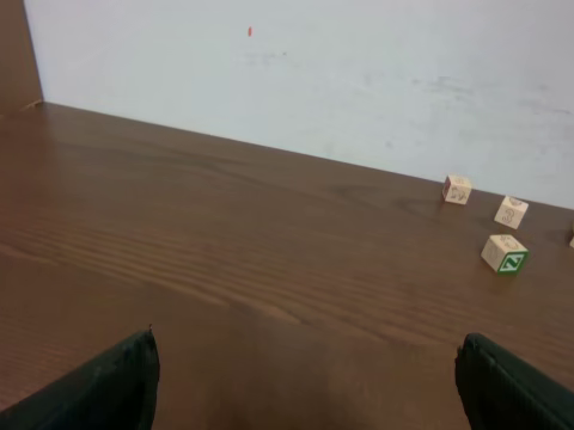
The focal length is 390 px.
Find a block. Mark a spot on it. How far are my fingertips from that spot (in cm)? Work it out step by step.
Where the fingertips would meet: at (305, 352), depth ≈ 9.5 cm
Block: at (504, 252), depth ≈ 41.5 cm
Ahead = object depth − fingertip depth = 41.5 − 9.5 = 32.0 cm
Right of the fingertips ≈ 20.9 cm
Down from the fingertips ≈ 0.6 cm
Straight-line distance = √(ahead² + right² + down²) = √(32.0² + 20.9² + 0.6²) = 38.2 cm
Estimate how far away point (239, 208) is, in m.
0.465
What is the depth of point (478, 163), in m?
0.582
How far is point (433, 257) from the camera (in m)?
0.434
